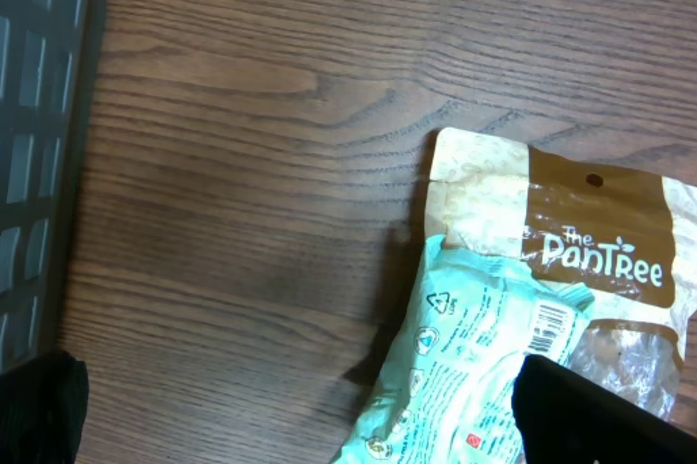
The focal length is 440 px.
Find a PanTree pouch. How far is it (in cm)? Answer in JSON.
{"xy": [609, 227], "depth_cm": 19.5}
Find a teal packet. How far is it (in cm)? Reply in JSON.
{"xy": [486, 316], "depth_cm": 18.0}
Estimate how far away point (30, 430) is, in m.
0.083
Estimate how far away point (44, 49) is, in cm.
16.5
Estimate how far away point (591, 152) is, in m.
0.219
